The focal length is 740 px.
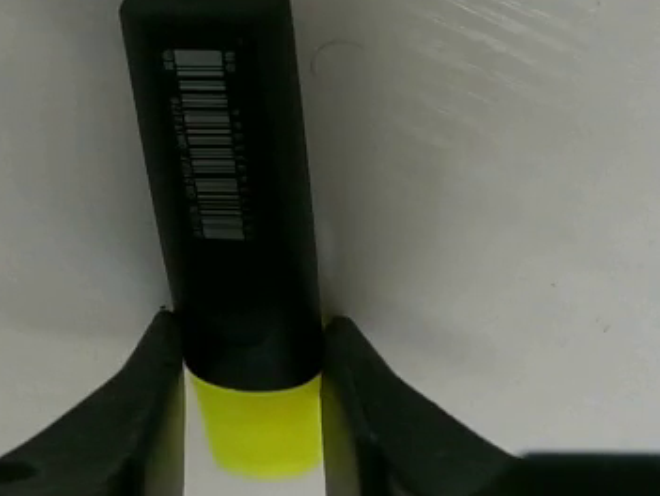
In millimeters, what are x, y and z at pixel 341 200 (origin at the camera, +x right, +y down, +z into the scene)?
(2, -8, 128)

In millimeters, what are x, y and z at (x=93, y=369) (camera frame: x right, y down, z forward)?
(-52, 27, 160)

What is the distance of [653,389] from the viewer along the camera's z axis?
0.158m

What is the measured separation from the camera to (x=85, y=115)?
0.387 feet

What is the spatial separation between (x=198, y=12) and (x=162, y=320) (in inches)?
2.47

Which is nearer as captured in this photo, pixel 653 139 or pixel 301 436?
pixel 653 139

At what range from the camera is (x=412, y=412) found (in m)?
0.095

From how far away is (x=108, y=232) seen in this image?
0.440 feet

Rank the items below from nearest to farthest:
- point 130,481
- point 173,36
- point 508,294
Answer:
1. point 130,481
2. point 173,36
3. point 508,294

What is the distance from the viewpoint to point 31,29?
108 millimetres

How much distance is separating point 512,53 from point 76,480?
0.271ft

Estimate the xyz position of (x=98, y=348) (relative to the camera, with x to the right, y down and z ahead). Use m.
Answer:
(-0.049, 0.021, 0.155)

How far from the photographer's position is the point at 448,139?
12.0 centimetres

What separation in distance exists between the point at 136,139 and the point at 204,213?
18 millimetres

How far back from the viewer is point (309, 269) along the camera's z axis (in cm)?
12.7

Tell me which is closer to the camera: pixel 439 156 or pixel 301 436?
pixel 439 156

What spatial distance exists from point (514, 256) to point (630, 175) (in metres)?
0.024

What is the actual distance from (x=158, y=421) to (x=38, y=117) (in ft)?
0.187

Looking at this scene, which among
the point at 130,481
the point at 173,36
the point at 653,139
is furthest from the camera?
the point at 653,139

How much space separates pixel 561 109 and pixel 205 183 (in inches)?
2.19

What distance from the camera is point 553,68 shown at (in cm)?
11.1

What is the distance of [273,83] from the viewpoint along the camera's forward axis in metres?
0.103

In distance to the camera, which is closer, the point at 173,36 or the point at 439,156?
the point at 173,36
